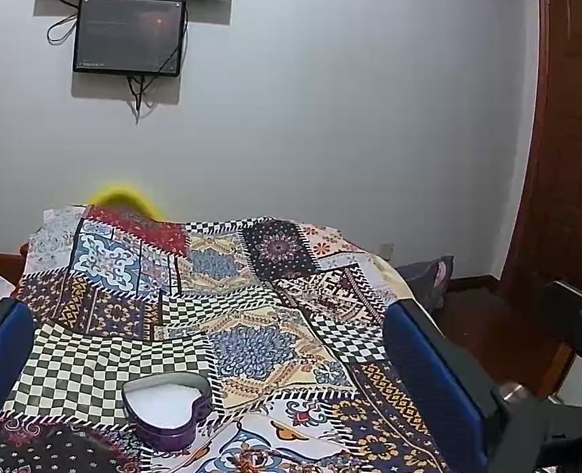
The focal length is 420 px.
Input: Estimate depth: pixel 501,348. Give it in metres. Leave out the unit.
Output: 1.72
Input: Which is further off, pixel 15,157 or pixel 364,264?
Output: pixel 15,157
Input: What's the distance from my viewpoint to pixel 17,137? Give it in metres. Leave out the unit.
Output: 1.29
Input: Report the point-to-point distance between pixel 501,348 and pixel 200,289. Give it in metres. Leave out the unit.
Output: 1.55
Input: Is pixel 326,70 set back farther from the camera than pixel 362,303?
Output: Yes
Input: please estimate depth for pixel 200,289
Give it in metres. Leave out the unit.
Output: 0.79
